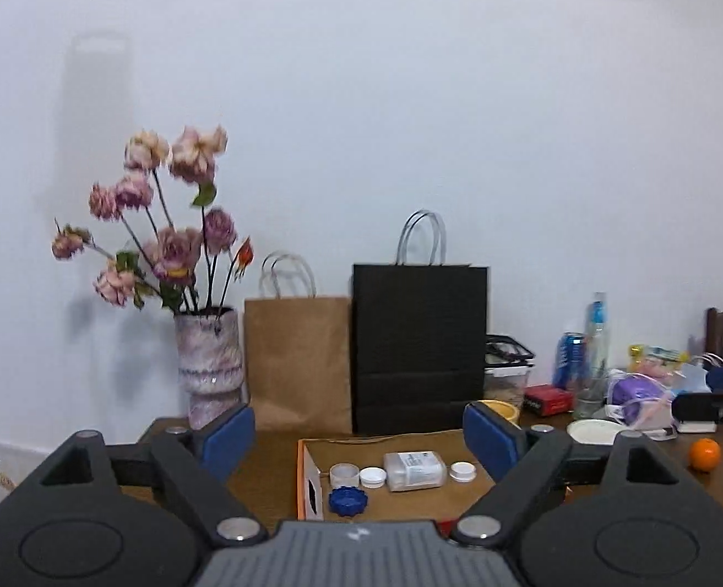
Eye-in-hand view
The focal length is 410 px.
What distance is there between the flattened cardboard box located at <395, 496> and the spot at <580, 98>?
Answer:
39.0 in
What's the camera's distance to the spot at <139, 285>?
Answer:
25.6 in
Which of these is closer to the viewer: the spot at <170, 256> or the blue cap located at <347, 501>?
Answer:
The blue cap located at <347, 501>
